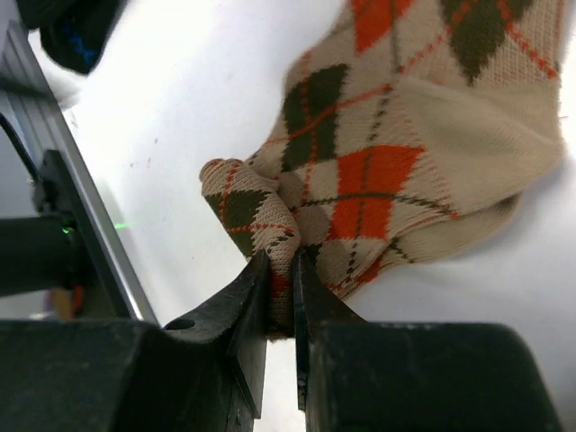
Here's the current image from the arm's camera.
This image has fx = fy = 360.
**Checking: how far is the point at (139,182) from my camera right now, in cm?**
about 25.2 cm

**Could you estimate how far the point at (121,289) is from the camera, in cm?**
about 27.2 cm

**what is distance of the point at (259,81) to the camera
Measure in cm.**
about 17.7 cm

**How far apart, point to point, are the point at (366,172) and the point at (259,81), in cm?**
about 8.3 cm

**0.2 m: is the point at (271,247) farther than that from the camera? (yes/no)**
no

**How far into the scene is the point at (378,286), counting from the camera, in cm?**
about 14.3 cm

